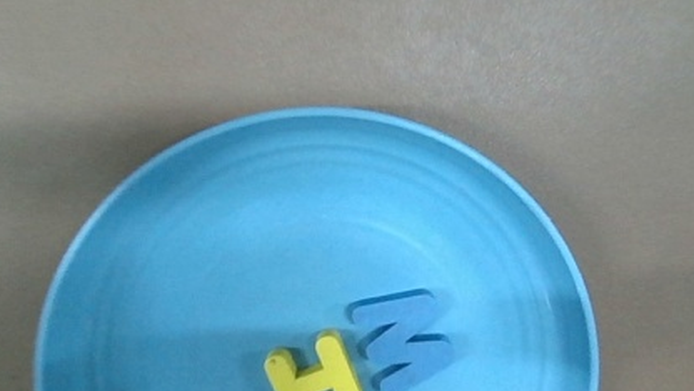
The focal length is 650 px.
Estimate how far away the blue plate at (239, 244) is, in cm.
22.5
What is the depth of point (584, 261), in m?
0.253
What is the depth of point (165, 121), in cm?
23.5
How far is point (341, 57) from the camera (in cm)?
23.5
